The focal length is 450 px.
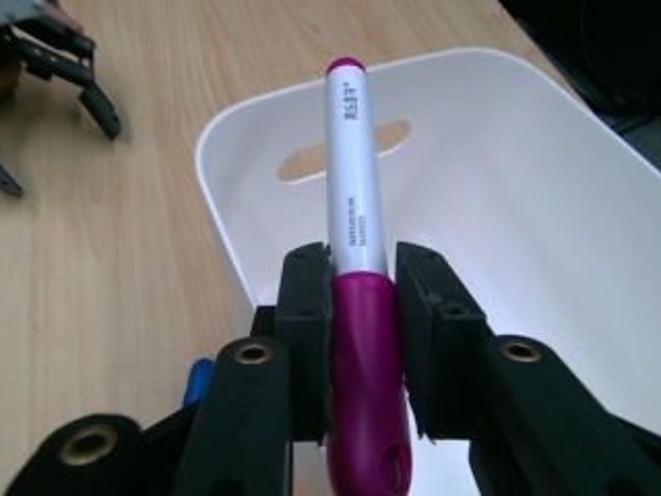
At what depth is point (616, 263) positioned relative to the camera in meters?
0.229

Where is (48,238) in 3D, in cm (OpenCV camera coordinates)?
(-19.4, -0.6, 30.3)

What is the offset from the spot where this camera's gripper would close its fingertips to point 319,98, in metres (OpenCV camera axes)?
(-0.012, -0.076, 0.091)

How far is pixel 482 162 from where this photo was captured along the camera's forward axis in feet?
0.904

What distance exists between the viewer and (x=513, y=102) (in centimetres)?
24.4

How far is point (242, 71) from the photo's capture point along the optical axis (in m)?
0.423

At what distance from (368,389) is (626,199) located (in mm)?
188

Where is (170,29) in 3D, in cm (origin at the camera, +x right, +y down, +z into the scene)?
(-15.9, -21.6, 44.1)

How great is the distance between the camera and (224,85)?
0.409 metres

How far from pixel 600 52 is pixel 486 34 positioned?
1.182m

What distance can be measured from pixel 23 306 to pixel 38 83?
0.213 metres

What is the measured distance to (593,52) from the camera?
142.8cm

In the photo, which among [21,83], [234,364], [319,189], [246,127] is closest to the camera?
[234,364]

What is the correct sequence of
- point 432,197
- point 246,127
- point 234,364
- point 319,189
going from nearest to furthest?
point 234,364, point 246,127, point 319,189, point 432,197

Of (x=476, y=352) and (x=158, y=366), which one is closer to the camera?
(x=476, y=352)

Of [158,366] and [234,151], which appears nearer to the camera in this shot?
[234,151]

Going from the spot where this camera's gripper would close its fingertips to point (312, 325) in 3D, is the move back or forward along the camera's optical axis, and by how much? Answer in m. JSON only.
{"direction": "back", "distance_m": 0.038}

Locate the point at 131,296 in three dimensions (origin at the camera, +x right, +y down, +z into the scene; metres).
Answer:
(-0.130, 0.032, 0.289)

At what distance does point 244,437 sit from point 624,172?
0.221 m

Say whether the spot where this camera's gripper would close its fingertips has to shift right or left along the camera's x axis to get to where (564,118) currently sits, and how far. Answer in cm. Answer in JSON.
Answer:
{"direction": "right", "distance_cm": 11.0}

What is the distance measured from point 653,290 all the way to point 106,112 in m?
0.368

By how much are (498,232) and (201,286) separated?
0.198m

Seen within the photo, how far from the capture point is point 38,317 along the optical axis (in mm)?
273

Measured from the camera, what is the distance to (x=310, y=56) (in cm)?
44.8

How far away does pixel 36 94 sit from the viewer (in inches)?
14.57

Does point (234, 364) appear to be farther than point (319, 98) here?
No

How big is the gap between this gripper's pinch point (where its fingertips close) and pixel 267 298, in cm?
18.7
